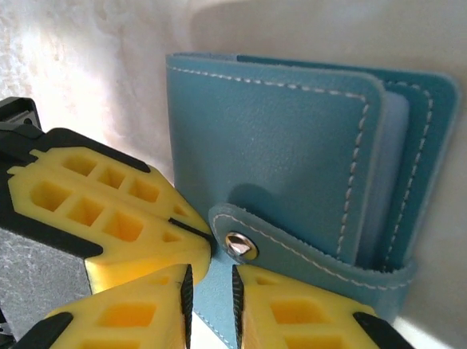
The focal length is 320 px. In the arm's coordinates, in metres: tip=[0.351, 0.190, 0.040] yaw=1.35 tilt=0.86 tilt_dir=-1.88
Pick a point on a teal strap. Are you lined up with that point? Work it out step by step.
Teal strap: at (307, 257)
Going straight down, the gripper lands at: (231, 268)
Error right in the picture ≈ 0.026 m
Error up in the picture ≈ 0.020 m
Picture right, in the arm's axes = (cos(yaw), sin(yaw)) = (cos(1.35), sin(1.35)) = (0.219, 0.976)
Picture up, in the arm's axes = (-sin(yaw), cos(yaw)) = (-0.976, 0.219)
Move = error right × picture right + error up × picture up = 0.026 × (0.219, 0.976) + 0.020 × (-0.976, 0.219) = (-0.014, 0.030) m
Target = tip + move = (0.351, 0.190) + (-0.014, 0.030) = (0.337, 0.220) m
Length of the move = √((-0.014)² + 0.030²) = 0.033 m
Lined up (within 0.02 m)? 0.033 ≥ 0.02, so no
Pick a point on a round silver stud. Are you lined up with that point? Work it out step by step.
Round silver stud: at (239, 245)
Going straight down, the gripper lands at: (231, 268)
Error right in the picture ≈ 0.007 m
Error up in the picture ≈ 0.014 m
Picture right, in the arm's axes = (cos(yaw), sin(yaw)) = (cos(1.35), sin(1.35)) = (0.219, 0.976)
Picture up, in the arm's axes = (-sin(yaw), cos(yaw)) = (-0.976, 0.219)
Move = error right × picture right + error up × picture up = 0.007 × (0.219, 0.976) + 0.014 × (-0.976, 0.219) = (-0.012, 0.010) m
Target = tip + move = (0.351, 0.190) + (-0.012, 0.010) = (0.339, 0.200) m
Length of the move = √((-0.012)² + 0.010²) = 0.016 m
Lined up (within 0.02 m)? 0.016 < 0.02, so yes
